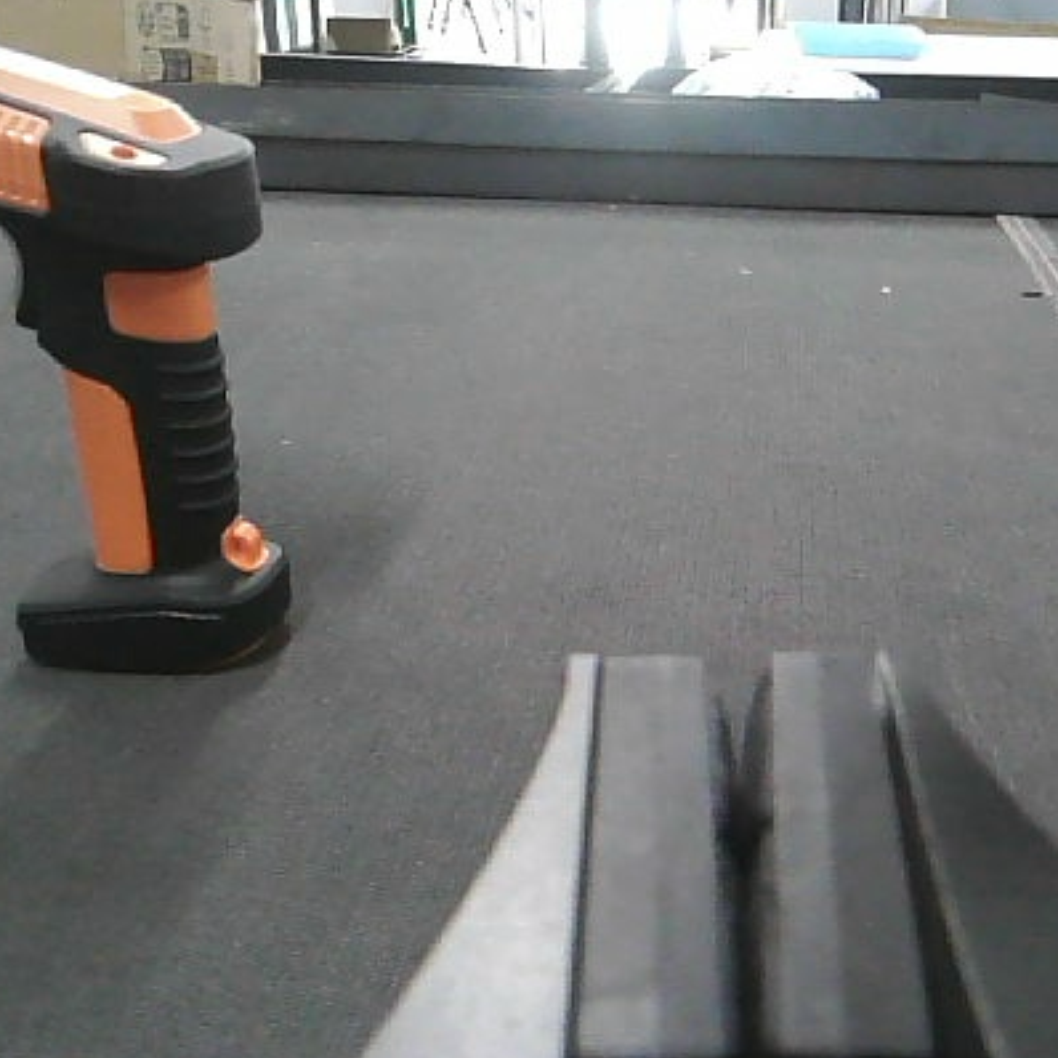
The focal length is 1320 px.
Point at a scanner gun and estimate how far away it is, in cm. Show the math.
Position in the image: (142, 381)
Edge pixels: (61, 65), (107, 672)
Span in pixels = sqrt((107 - 61)**2 + (672 - 65)**2) = 609 px
Physical span ~ 18.0 cm
Depth = focal length * physical span / span in pixels = 1320 * 18.0 / 609 = 39.0 cm
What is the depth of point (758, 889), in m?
0.088
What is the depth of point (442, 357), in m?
0.681
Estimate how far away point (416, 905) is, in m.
0.318
